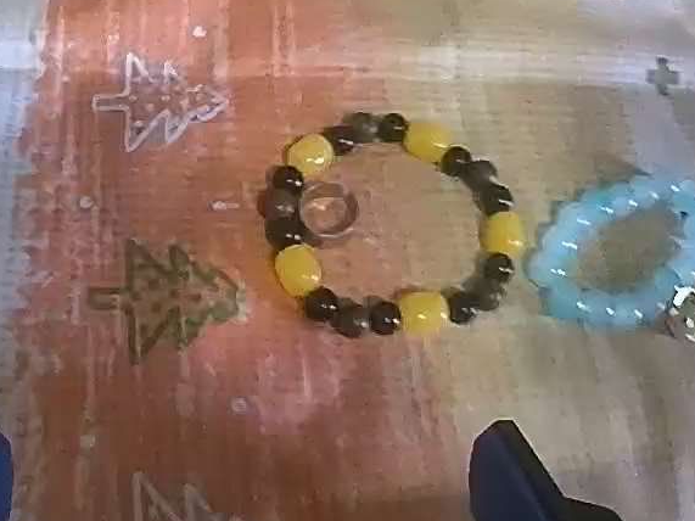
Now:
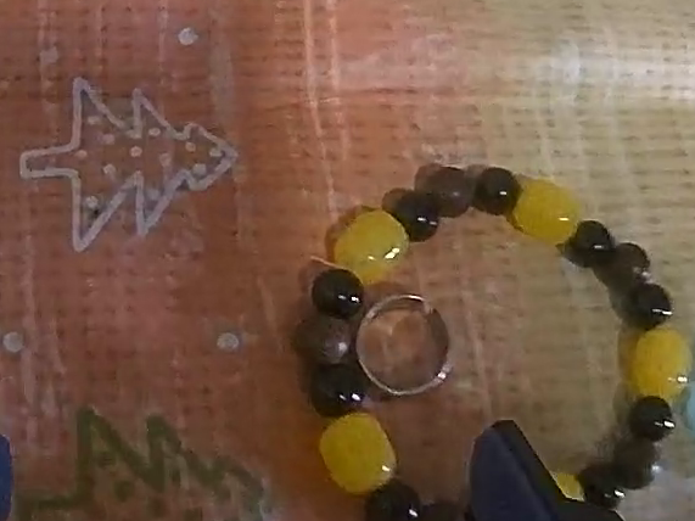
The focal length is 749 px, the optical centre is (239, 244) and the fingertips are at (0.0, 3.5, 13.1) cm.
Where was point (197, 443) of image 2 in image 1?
[199, 259]
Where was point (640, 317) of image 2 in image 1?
[491, 206]
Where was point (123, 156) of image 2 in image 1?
[157, 100]
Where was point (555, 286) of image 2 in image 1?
[433, 187]
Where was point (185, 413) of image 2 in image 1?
[192, 242]
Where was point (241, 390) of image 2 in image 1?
[227, 232]
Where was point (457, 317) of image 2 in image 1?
[365, 201]
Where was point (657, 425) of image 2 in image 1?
[501, 270]
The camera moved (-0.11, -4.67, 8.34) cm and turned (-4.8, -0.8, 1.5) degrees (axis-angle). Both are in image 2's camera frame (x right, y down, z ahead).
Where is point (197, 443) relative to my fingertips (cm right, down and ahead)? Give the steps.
In image 1: (199, 259)
Lens distortion: small
Corrected for the turn = (199, 259) rotated by (4.8, 0.8, -1.5) degrees = (209, 197)
Shift in y = 197 − 443 = -246 px
Pixels from centre = 197 − 244 = -47 px
Depth = (focal length × move down − pixels from centre × move ahead) ÷ shift = (749 × (-4.67) − (-47) × 8.34) ÷ (-246) = (-3497.83 − (-391.98)) ÷ (-246) = -3105.85 ÷ (-246) = 12.6 cm
Right of the camera ≈ -0.7 cm
Down from the camera ≈ 3.5 cm
From the fingertips = (right, down, depth) − fingertips = (-0.7, 3.5, 12.6) − (0.0, 3.5, 13.1) = (-0.7, 0.0, -0.5) cm
Between the fingers? yes
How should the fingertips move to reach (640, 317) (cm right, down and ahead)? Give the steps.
In image 1: (491, 206)
Lens distortion: noticeable, but triangulation still works here
Corrected for the turn = (491, 206) rotated by (4.8, 0.8, -1.5) degrees = (503, 136)
Shift in y = 136 − 317 = -181 px
Pixels from centre = 136 − 244 = -108 px
Depth = (focal length × move down − pixels from centre × move ahead) ÷ shift = (749 × (-4.67) − (-108) × 8.34) ÷ (-181) = (-3497.83 − (-900.72)) ÷ (-181) = -2597.11 ÷ (-181) = 14.3 cm
Right of the camera ≈ 8.5 cm
Down from the camera ≈ 1.6 cm
From the fingertips = (right, down, depth) − fingertips = (8.5, 1.6, 14.3) − (0.0, 3.5, 13.1) = (8.5, -1.9, 1.2) cm
Between the fingers? no
